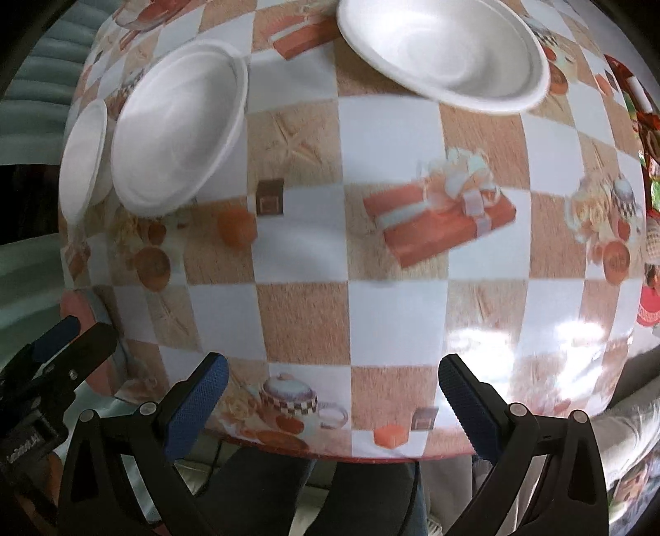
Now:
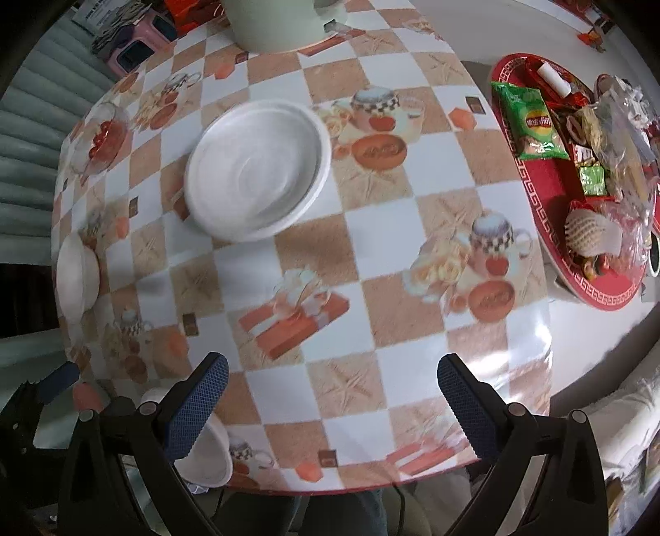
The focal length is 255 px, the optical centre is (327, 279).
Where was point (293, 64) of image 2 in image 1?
out of view
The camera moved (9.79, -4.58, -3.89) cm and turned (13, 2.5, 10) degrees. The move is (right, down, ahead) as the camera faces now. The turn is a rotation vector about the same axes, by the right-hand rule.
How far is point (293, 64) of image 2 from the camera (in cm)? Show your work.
Match in image 1: out of view, so can't triangulate
Depth by eye ≈ 24.0 cm
